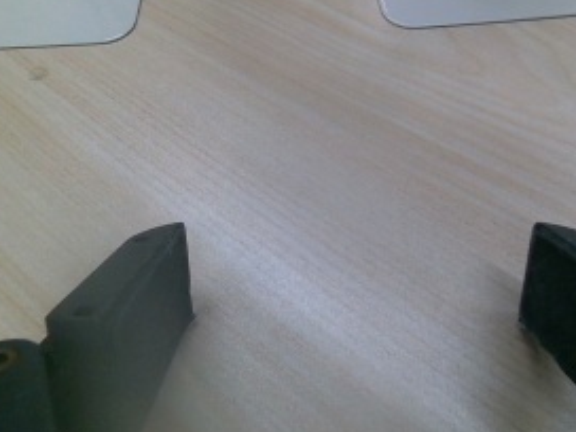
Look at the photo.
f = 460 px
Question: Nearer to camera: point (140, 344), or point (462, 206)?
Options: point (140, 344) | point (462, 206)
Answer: point (140, 344)

